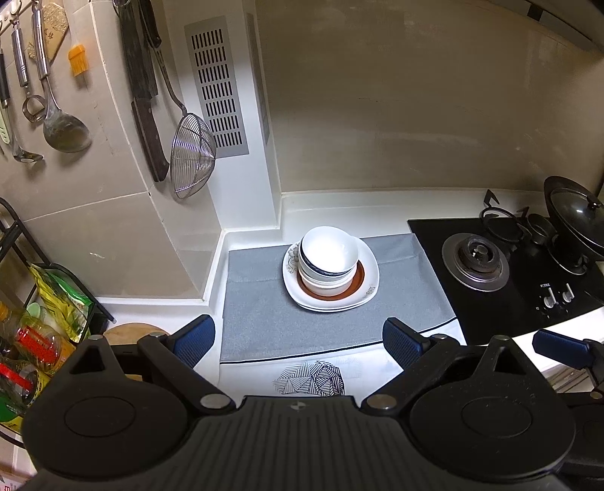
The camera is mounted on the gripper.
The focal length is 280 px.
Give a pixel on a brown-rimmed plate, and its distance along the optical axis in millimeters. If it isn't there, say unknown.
(359,281), 614 millimeters
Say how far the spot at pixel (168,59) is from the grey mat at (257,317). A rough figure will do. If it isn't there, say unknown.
Roughly 563 millimeters.
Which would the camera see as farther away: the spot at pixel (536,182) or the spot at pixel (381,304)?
The spot at pixel (536,182).
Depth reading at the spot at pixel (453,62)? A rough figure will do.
Roughly 519 millimeters.
